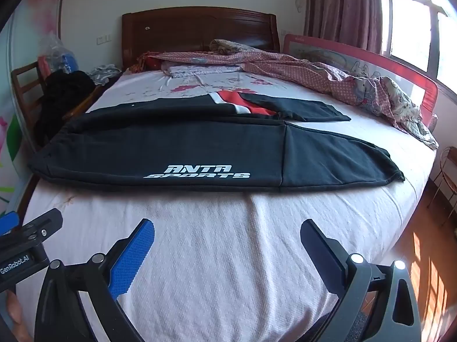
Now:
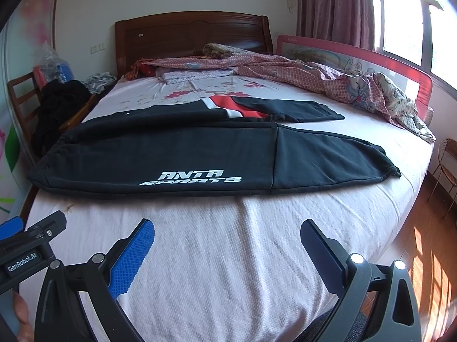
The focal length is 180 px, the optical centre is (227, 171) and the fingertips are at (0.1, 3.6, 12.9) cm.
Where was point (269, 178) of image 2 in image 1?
[278, 176]
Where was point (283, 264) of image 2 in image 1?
[291, 262]
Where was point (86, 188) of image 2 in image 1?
[89, 179]
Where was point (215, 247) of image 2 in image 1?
[223, 244]
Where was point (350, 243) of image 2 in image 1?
[355, 244]
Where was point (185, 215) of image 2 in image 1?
[192, 209]
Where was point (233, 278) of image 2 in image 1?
[241, 276]
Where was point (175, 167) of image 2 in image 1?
[181, 160]
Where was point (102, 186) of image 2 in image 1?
[106, 177]
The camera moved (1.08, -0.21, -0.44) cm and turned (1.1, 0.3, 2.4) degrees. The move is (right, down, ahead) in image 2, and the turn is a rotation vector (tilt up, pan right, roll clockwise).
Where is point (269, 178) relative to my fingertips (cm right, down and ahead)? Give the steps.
Match in image 1: (278, 176)
Lens distortion: small
Without the rotation = (278, 176) rotated by (-1.1, -0.3, -2.4) degrees = (277, 177)
Disparity in x = 277 - 269 = 8 px, too small to triangulate
Depth by eye: about 24.0 cm
Right of the camera: about 5.7 cm
Down from the camera: about 1.1 cm
From the fingertips = (right, down, depth) - fingertips = (5.7, 1.1, 24.0) - (0.1, 3.6, 12.9) = (5.6, -2.5, 11.1) cm
Would the fingertips close on that exact spot? no
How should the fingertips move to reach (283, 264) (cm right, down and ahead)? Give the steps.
Match in image 1: (291, 262)
Lens distortion: too large to triangulate
Depth by eye: about 16.3 cm
Right of the camera: about 5.8 cm
Down from the camera: about 9.8 cm
From the fingertips = (right, down, depth) - fingertips = (5.8, 9.8, 16.3) - (0.1, 3.6, 12.9) = (5.7, 6.2, 3.4) cm
Would the fingertips close on that exact spot? no
